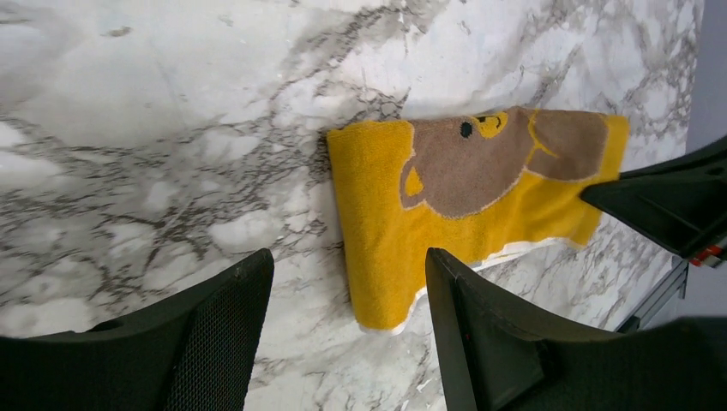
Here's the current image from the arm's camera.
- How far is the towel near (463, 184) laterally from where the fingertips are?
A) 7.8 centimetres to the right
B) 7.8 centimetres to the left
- A
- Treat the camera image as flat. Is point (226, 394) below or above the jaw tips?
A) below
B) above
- A
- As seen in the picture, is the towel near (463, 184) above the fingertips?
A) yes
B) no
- A
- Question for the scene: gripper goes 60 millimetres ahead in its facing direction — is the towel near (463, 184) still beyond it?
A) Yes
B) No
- A
